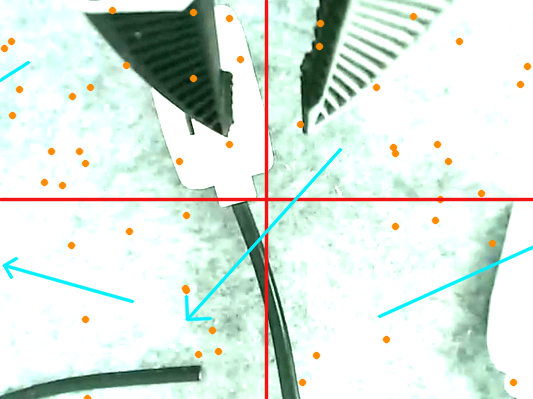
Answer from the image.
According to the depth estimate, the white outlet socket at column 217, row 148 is 130mm from the camera.
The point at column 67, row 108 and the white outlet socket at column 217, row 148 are 66mm apart.
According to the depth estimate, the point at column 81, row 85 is 160mm from the camera.
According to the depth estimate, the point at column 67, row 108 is 158mm from the camera.
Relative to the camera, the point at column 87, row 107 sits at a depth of 158mm.
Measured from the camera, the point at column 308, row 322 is 140mm away.
